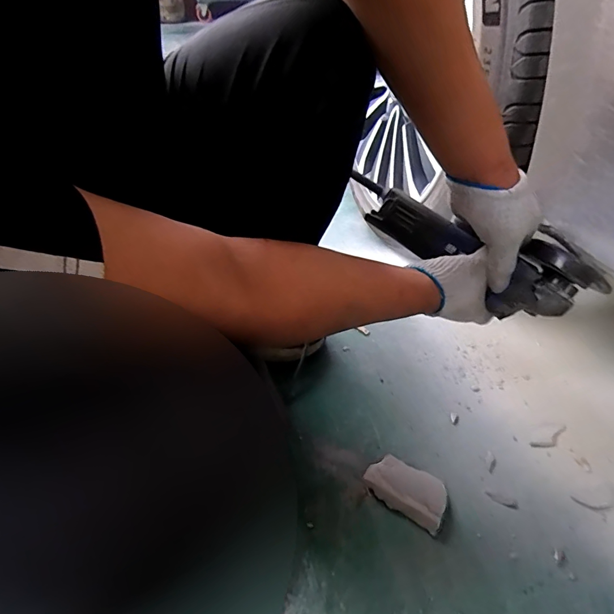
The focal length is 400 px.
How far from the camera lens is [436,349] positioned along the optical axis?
690 mm

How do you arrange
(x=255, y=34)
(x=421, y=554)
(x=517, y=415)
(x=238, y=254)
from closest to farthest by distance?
(x=238, y=254) → (x=255, y=34) → (x=421, y=554) → (x=517, y=415)

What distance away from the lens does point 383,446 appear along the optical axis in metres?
0.56

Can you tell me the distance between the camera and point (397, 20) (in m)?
0.34

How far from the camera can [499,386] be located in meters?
0.63

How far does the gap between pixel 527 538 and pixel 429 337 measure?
330 millimetres

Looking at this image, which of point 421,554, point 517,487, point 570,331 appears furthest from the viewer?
point 570,331

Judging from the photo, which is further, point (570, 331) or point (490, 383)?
point (570, 331)

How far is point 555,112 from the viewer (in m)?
0.42

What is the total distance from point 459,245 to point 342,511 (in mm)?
362

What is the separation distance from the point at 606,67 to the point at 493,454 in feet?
1.51

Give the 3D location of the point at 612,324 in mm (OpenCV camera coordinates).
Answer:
(563, 32, 731)

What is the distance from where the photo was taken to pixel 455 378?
64.5 centimetres

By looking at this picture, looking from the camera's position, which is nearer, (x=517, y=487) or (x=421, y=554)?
(x=421, y=554)

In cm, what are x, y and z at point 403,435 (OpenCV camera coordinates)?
(13.8, 18.5, 56.8)

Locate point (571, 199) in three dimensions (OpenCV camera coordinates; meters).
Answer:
(0.288, -0.117, 0.433)

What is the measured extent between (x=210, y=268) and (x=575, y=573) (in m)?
0.51

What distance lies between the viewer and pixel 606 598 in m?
0.42

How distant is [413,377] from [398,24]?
0.48 meters

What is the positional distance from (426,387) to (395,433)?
0.338ft

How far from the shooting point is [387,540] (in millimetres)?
468

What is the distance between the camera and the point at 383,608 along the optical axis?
16.55 inches

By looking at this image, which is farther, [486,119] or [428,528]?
[428,528]
